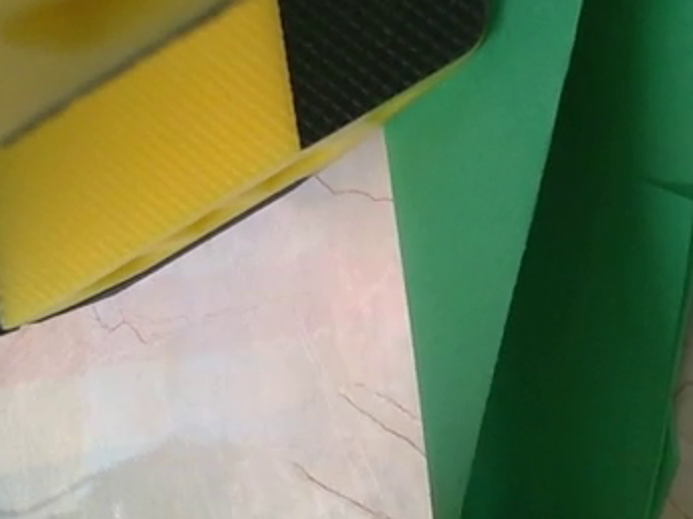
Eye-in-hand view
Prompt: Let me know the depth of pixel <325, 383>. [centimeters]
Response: Roughly 12.9 centimeters

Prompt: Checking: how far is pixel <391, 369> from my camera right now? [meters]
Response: Roughly 0.114 meters

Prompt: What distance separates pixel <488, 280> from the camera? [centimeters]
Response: Roughly 8.4 centimeters

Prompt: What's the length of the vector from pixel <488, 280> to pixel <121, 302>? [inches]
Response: Roughly 5.4 inches

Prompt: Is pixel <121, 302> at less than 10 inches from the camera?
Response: Yes

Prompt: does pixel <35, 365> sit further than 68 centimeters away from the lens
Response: No

